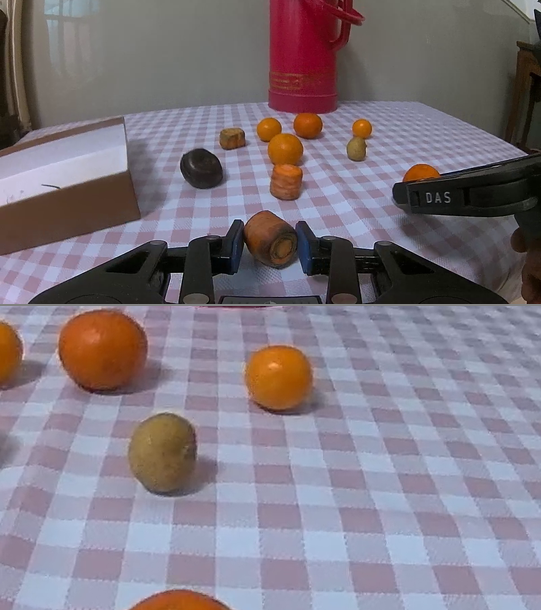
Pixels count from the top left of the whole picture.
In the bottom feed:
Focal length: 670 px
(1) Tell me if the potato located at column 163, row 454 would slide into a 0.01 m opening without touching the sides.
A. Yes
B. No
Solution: B. No
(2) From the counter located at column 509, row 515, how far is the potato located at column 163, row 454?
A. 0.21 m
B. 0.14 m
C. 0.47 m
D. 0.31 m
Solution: B. 0.14 m
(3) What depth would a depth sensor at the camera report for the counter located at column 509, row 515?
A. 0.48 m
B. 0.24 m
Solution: B. 0.24 m
